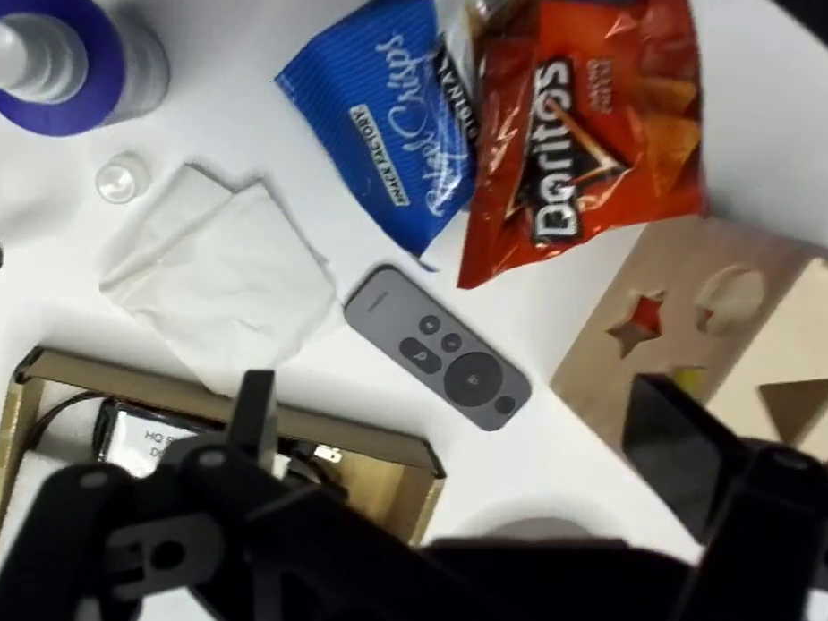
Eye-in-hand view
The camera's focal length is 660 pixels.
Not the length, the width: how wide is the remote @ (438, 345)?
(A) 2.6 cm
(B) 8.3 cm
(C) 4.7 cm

C

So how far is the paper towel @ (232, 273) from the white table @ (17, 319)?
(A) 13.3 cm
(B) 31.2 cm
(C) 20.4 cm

A

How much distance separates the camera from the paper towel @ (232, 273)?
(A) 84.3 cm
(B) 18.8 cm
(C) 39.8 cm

C

